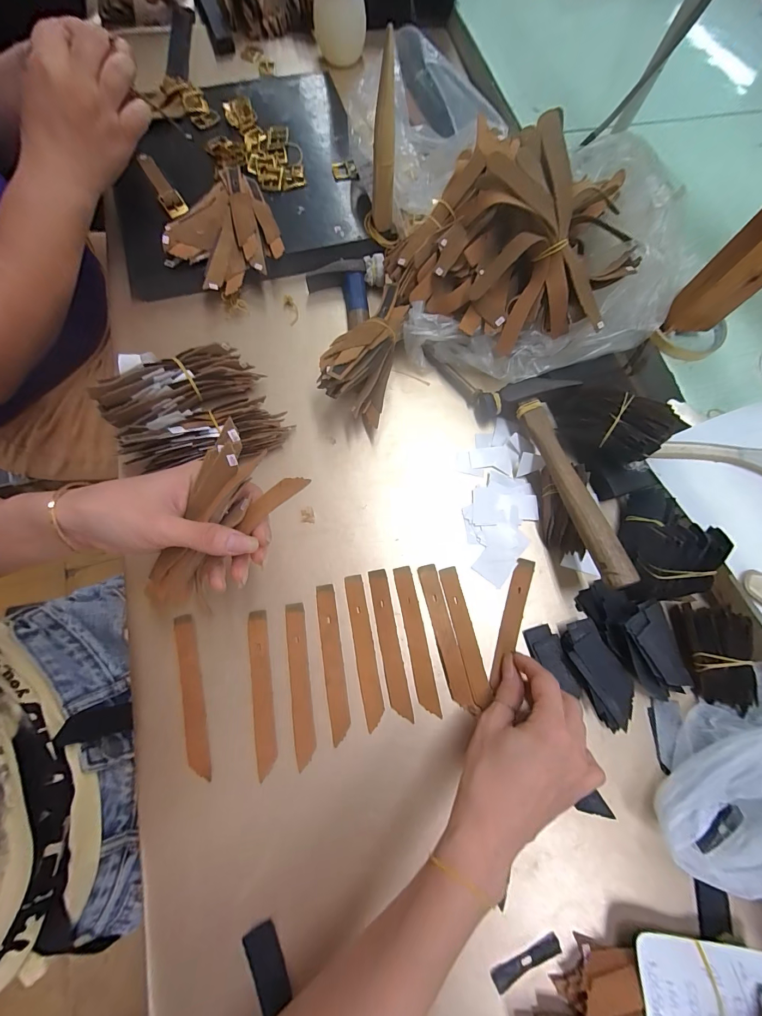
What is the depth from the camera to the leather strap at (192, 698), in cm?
30.7
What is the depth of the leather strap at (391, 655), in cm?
32.2
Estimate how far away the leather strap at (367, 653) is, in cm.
32.0
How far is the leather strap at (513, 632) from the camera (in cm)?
33.1
